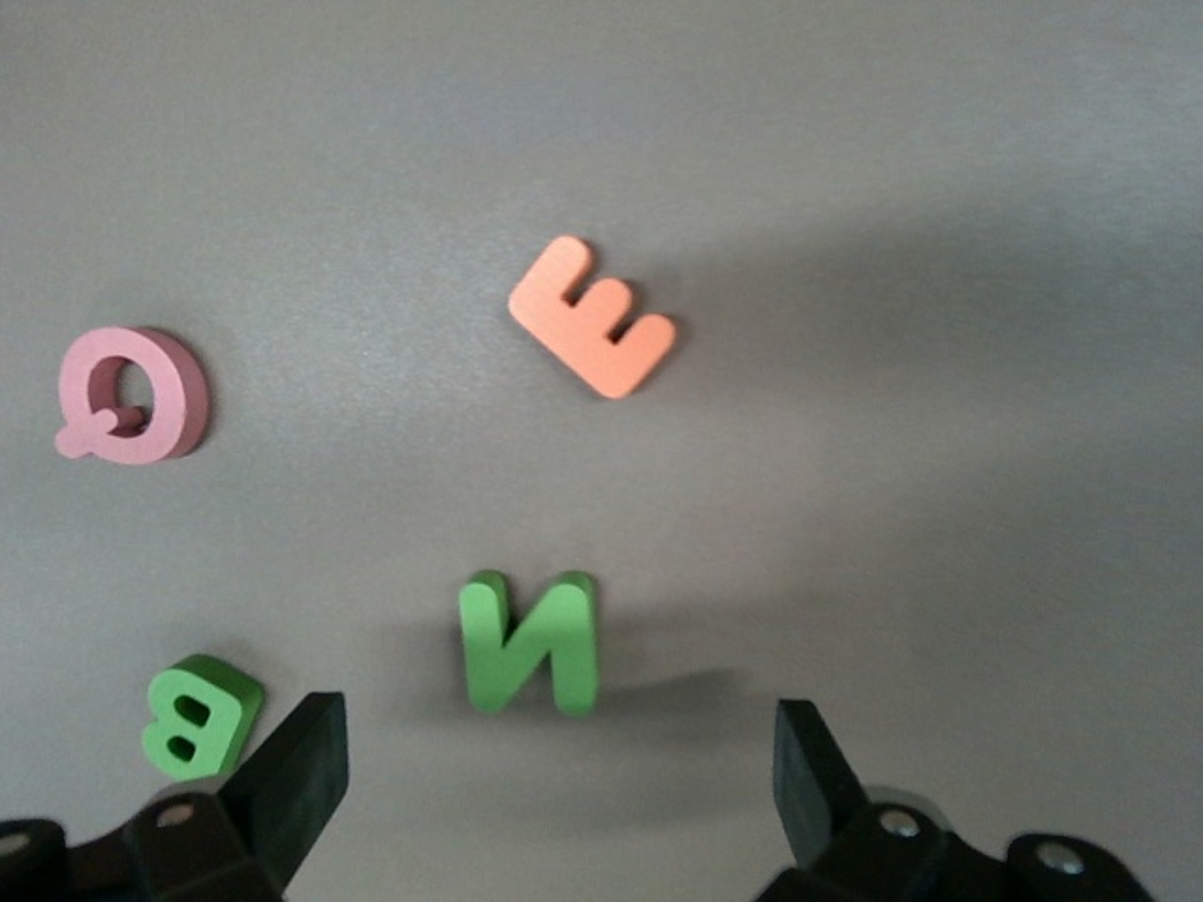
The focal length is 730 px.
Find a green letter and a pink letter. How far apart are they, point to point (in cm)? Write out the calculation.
Green letter: pixel (561, 624), depth ≈ 16.1 cm
Pink letter: pixel (106, 431), depth ≈ 16.8 cm
Difference in the image plane ≈ 11.5 cm
Depth difference = 16.8 − 16.1 = 0.7 cm
Total distance = √(difference in the image plane² + depth difference²) = √(11.5² + 0.7²) = 11.5 cm
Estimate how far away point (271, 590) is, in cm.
17.9
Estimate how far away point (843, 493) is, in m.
0.154
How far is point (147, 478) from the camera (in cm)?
17.8
